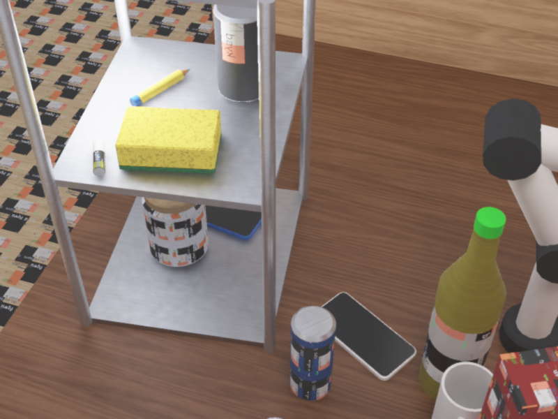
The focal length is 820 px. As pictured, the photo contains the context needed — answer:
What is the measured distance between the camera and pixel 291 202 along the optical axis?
128.0cm

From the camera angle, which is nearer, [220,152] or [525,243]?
[220,152]

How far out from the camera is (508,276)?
3.900ft

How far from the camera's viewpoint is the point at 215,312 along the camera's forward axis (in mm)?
1129

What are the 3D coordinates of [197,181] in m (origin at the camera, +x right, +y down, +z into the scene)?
(-0.093, -0.032, 0.937)

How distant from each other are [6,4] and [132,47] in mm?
357

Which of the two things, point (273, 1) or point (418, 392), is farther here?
point (418, 392)

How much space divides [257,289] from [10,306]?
1.296 m

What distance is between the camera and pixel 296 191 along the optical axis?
4.257 feet

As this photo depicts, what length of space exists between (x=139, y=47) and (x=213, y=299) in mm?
363

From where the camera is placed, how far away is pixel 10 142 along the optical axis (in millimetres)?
2722

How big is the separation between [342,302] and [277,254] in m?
0.125

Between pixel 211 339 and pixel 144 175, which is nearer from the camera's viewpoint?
pixel 144 175

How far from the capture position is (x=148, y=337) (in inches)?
43.77

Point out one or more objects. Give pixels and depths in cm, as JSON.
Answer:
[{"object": "can", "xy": [237, 52], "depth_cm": 98.1}, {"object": "jar", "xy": [176, 231], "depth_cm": 112.7}, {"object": "marker", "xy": [157, 87], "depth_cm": 104.2}, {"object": "sponge", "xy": [169, 140], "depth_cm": 92.9}]

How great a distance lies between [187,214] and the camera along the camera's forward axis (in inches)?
43.89

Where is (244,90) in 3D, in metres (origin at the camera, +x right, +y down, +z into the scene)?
(-0.043, -0.148, 1.020)

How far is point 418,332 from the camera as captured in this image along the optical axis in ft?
3.672
